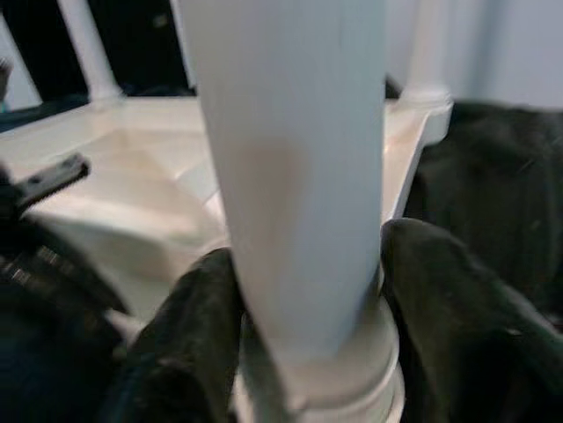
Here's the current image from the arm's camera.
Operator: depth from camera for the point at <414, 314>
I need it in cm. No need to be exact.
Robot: Estimated at 7 cm.
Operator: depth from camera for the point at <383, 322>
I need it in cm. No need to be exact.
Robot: Estimated at 8 cm.
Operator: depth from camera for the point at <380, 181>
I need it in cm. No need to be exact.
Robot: Estimated at 7 cm.
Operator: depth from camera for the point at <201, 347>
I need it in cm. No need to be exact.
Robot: Estimated at 6 cm.
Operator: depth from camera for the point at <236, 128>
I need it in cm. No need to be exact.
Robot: Estimated at 6 cm.
